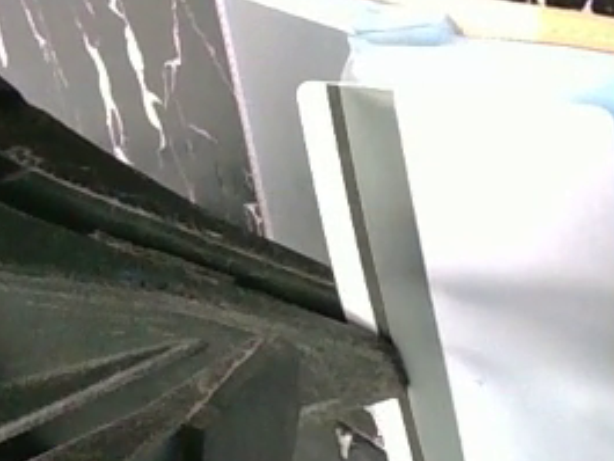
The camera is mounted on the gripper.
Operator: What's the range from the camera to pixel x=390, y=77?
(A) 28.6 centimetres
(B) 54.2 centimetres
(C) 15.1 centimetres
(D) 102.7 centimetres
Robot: (C) 15.1 centimetres
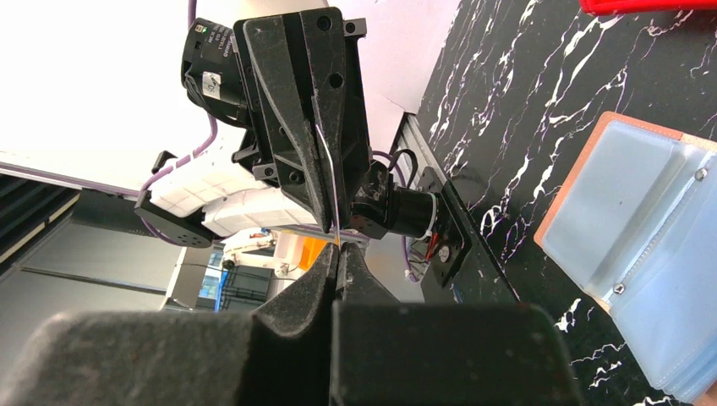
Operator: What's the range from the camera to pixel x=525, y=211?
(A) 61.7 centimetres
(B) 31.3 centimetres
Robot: (B) 31.3 centimetres
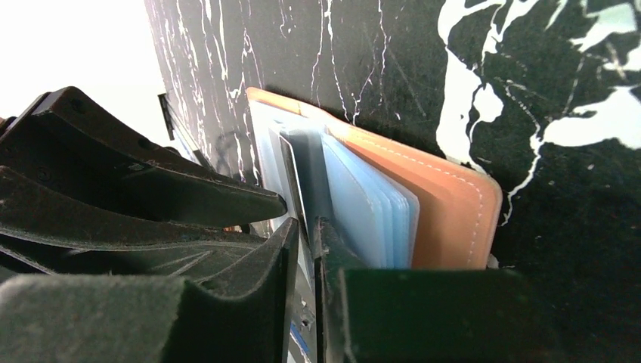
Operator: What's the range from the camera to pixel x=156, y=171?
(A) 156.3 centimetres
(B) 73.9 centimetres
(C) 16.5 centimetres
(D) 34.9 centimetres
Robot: (C) 16.5 centimetres
